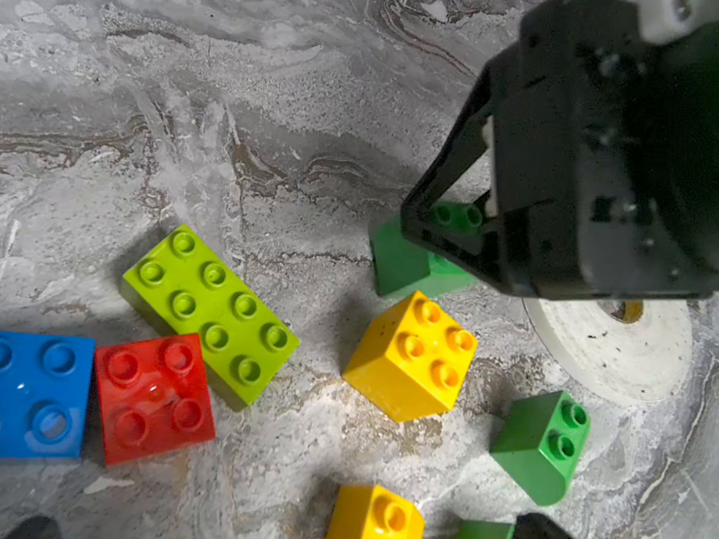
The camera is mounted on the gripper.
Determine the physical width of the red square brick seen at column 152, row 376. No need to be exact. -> About 3 centimeters.
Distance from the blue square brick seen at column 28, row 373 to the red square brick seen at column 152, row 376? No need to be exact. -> About 3 centimeters.
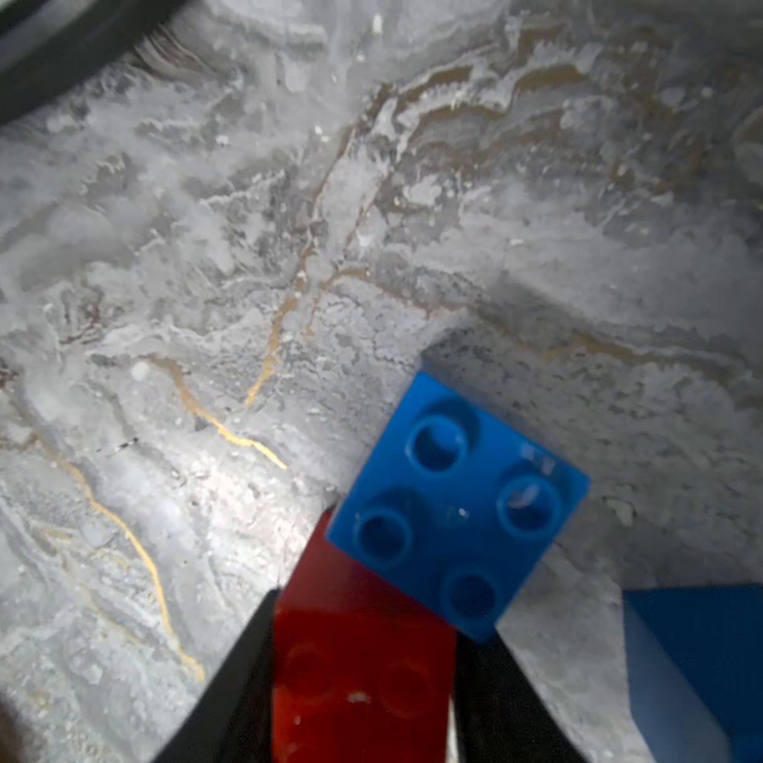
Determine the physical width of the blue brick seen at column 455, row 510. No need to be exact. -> About 3 centimeters.
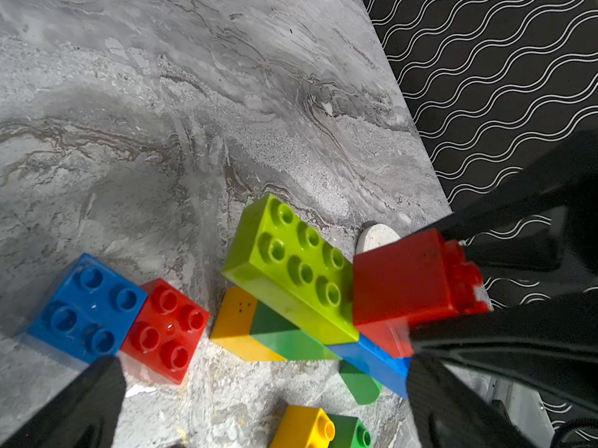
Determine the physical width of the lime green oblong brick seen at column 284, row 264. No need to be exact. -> About 3 centimeters.
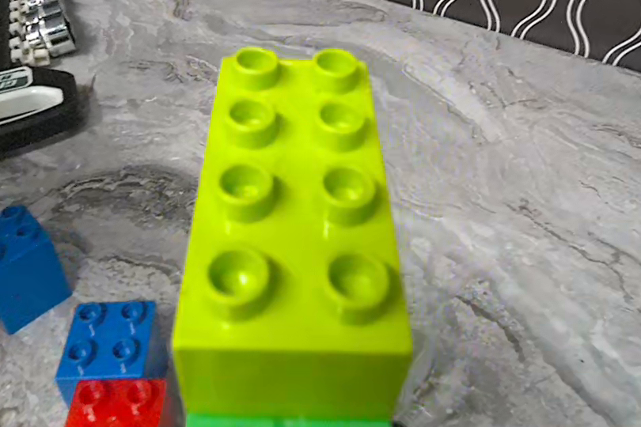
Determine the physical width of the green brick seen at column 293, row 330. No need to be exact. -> About 3 centimeters.
